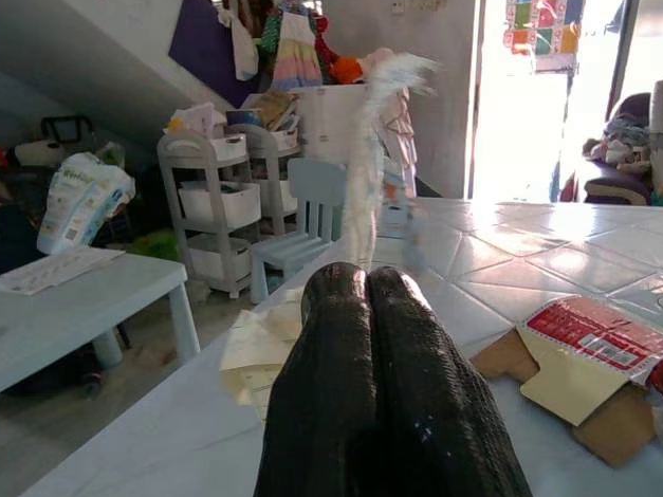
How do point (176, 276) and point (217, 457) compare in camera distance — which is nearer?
point (217, 457)

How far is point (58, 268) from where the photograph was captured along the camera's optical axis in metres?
1.298

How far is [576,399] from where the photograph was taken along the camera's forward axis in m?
0.264

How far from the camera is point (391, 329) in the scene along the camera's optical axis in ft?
0.238

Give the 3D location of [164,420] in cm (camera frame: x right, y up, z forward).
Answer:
(-11.5, -11.9, 29.5)

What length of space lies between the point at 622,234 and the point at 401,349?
674 mm

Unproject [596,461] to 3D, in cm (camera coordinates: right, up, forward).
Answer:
(15.0, -12.1, 24.1)

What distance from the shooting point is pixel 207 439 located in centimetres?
27.4

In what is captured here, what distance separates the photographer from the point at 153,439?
27.8cm

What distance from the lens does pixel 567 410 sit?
261mm

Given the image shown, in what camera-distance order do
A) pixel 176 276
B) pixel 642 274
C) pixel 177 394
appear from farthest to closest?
pixel 176 276 → pixel 642 274 → pixel 177 394

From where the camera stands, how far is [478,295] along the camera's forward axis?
1.471 ft

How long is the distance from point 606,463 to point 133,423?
0.295m

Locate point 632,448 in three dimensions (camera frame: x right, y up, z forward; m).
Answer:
(0.170, -0.113, 0.241)

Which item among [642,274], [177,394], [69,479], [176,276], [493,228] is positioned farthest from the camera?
[176,276]

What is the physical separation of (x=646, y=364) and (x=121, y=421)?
0.353 m

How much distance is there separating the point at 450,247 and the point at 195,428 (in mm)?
413

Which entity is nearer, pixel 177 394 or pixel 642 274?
pixel 177 394

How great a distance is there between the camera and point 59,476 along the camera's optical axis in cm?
25.4

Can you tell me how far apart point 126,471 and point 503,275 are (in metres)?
0.413

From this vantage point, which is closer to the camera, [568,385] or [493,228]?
[568,385]

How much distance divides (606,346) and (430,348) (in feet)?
0.959

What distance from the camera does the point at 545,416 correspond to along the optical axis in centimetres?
27.5
